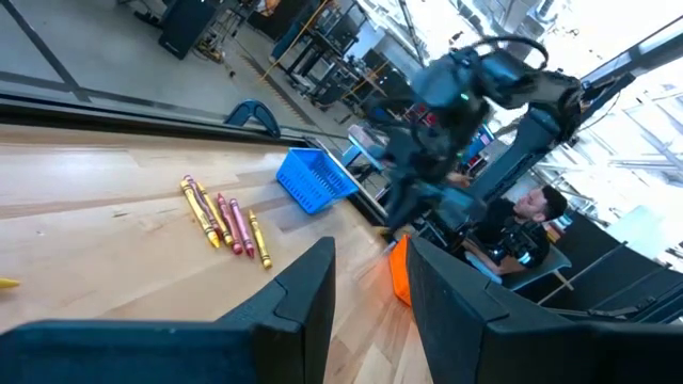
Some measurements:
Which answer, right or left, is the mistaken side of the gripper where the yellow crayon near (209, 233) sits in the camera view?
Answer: right
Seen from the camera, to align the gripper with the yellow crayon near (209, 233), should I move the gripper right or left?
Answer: left
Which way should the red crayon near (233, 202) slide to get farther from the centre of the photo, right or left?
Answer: left
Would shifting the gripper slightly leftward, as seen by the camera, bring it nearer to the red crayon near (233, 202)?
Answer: yes
